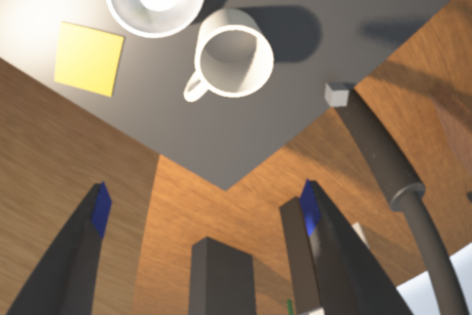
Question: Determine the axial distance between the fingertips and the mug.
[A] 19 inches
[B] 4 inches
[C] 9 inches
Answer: C

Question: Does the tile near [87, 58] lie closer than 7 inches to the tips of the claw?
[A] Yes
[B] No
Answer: B

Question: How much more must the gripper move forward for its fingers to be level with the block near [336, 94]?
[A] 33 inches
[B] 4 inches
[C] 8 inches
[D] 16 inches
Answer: C

